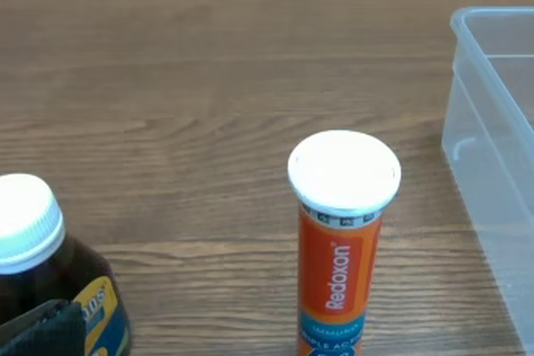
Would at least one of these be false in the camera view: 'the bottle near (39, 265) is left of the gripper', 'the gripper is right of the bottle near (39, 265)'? No.
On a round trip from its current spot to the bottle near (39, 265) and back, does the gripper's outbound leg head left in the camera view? Yes.
